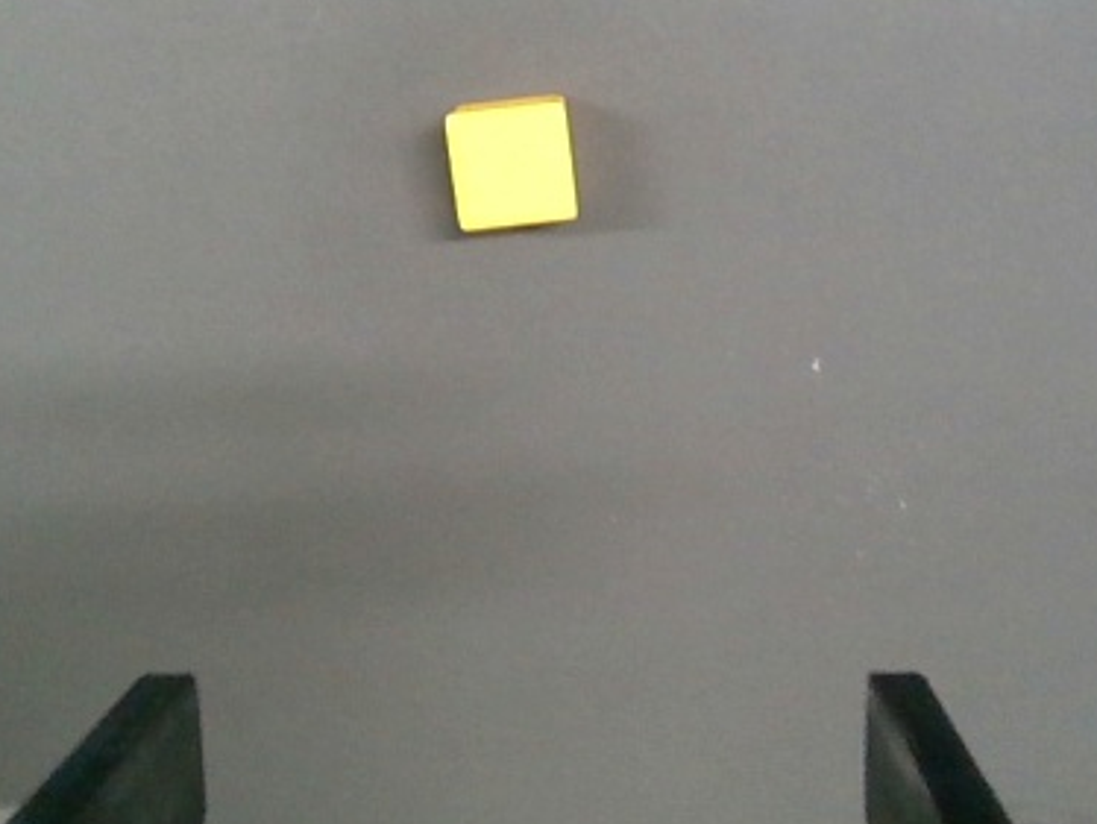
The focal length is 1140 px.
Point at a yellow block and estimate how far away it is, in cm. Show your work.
Position in the image: (508, 148)
Edges: (503, 99), (519, 228)
Apparent size = √((519 − 503)² + (228 − 99)²) = 130 px
Actual size ≈ 5.4 cm
Distance from the camera = focal length × actual size / apparent size = 1140 × 5.4 / 130 = 47.4 cm
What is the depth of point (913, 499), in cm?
57.3
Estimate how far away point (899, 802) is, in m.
0.132
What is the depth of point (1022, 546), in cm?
58.1
